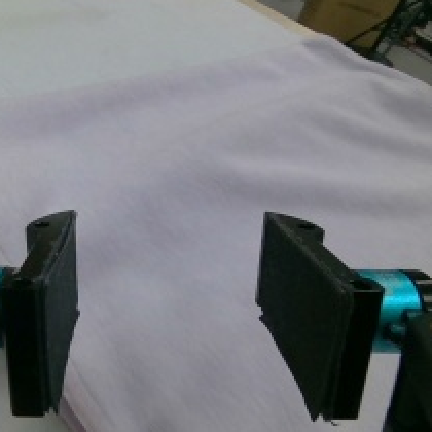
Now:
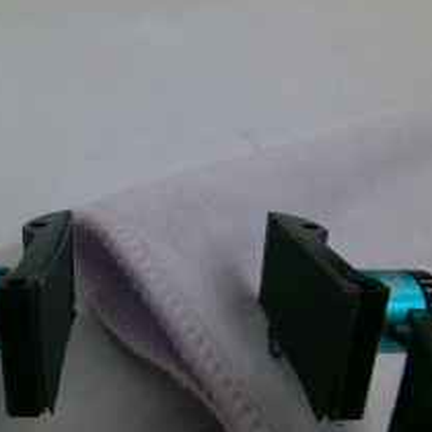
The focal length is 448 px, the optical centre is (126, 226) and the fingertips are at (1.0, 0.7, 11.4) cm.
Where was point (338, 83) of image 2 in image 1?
[100, 71]
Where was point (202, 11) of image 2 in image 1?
[3, 36]
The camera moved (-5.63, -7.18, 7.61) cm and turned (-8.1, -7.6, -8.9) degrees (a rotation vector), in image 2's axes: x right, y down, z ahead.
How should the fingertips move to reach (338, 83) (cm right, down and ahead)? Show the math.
Same point in image 1: (100, 71)
Lens distortion: small
With the camera's turn undone = (100, 71) rotated by (8.1, 7.6, 8.9) degrees = (191, -2)
Disparity in x = 191 - 338 = -147 px
Pixels from centre = 191 - 126 = 65 px
Depth = (focal length * move right - pixels from centre * move ahead) / disparity = (448 * (-5.63) - 65 * 7.61) / (-147) = (-2522.24 - 494.65) / (-147) = -3016.89 / (-147) = 20.5 cm
Right of the camera = (x - centre x) * depth / focal length = (338 - 126) * 20.5 / 448 = 9.7 cm
Down from the camera = (y - centre y) * depth / focal length = (83 - 226) * 20.5 / 448 = -6.5 cm
From the fingertips = (right, down, depth) - fingertips = (9.7, -6.5, 20.5) - (1.0, 0.7, 11.4) = (8.7, -7.2, 9.1) cm
Between the fingers? no
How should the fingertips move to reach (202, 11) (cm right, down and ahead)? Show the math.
Same point in image 1: (3, 36)
Lens distortion: small
With the camera's turn undone = (3, 36) rotated by (8.1, 7.6, 8.9) degrees = (95, -52)
Disparity in x = 95 - 202 = -107 px
Pixels from centre = 95 - 126 = -31 px
Depth = (focal length * move right - pixels from centre * move ahead) / disparity = (448 * (-5.63) - (-31) * 7.61) / (-107) = (-2522.24 - (-235.91)) / (-107) = -2286.33 / (-107) = 21.4 cm
Right of the camera = (x - centre x) * depth / focal length = (202 - 126) * 21.4 / 448 = 3.6 cm
Down from the camera = (y - centre y) * depth / focal length = (11 - 226) * 21.4 / 448 = -10.3 cm
From the fingertips = (right, down, depth) - fingertips = (3.6, -10.3, 21.4) - (1.0, 0.7, 11.4) = (2.6, -11.0, 10.0) cm
Between the fingers? no
